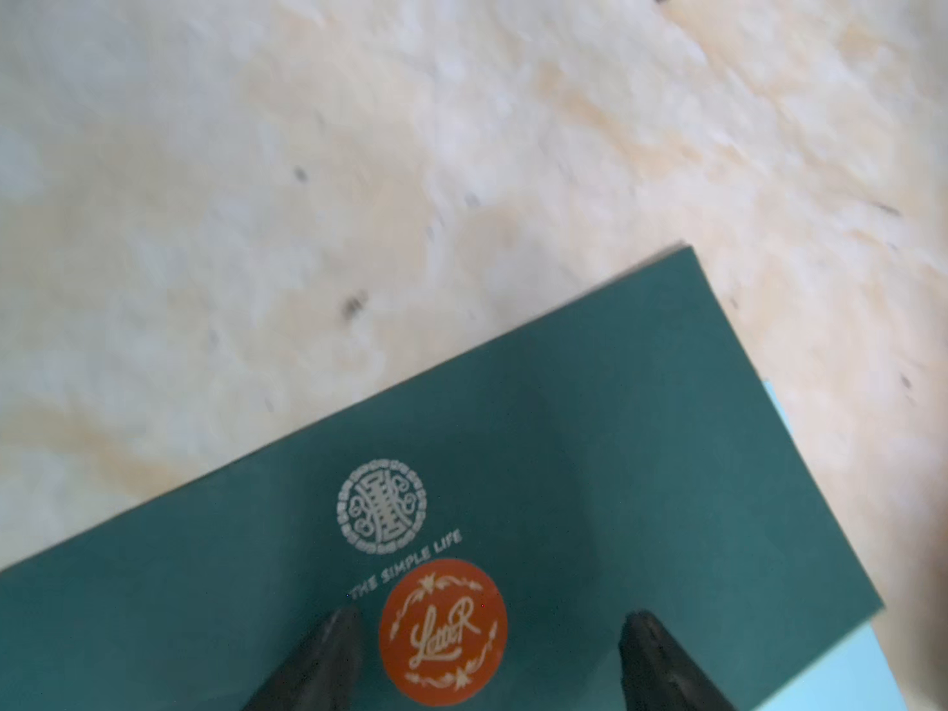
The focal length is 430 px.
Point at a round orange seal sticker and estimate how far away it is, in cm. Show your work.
Pixel: (444, 632)
Edges: (379, 633), (507, 633)
Apparent size = 507 - 379 = 128 px
Actual size ≈ 2.7 cm
Depth = focal length × actual size / apparent size = 430 × 2.7 / 128 = 9.1 cm
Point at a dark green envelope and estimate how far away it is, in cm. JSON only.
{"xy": [502, 468], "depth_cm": 10.5}
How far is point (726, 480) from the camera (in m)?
0.121
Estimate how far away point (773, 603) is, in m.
0.119
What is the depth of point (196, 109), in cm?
10.3
